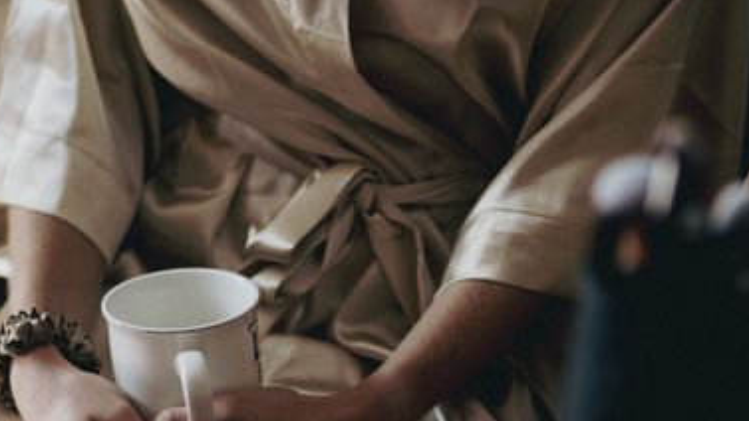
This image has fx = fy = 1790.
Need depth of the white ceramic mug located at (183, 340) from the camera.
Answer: About 92.4cm
